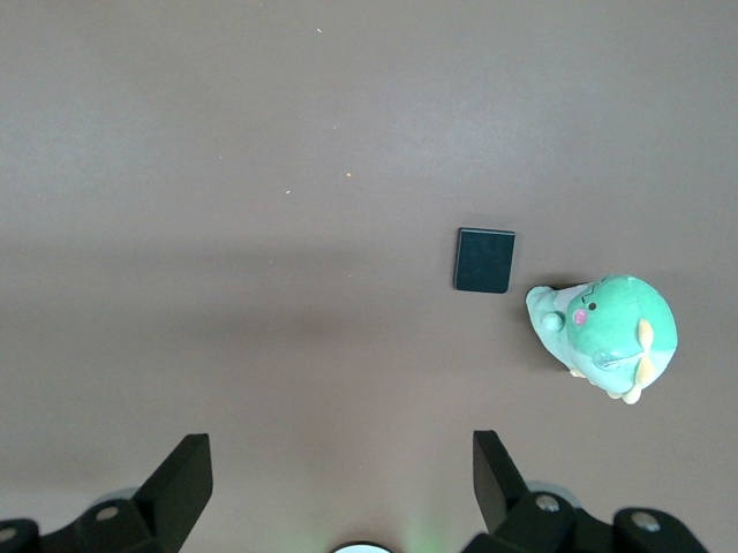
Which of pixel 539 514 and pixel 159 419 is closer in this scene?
pixel 539 514

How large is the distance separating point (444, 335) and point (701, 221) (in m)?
0.365

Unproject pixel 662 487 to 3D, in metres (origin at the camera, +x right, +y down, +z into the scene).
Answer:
(0.431, 0.311, 0.655)

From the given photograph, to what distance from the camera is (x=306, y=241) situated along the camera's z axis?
0.601 meters

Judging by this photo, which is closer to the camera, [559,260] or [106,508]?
[106,508]

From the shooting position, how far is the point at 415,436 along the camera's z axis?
654 mm

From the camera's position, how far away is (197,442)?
14.7cm

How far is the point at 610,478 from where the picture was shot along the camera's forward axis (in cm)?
65.6

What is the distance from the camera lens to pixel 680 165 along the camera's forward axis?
562mm

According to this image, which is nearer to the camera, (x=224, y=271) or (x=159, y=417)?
(x=224, y=271)

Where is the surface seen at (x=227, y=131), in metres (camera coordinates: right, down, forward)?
(-0.187, -0.190, 0.575)

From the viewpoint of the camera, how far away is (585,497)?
663mm

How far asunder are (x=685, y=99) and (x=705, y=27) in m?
0.081

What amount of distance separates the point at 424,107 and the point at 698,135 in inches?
13.54

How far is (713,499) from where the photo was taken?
2.151 ft

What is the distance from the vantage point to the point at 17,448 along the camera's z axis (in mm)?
685

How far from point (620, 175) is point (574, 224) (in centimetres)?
8.2

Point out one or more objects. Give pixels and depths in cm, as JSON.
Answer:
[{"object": "phone", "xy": [484, 260], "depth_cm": 59.0}]
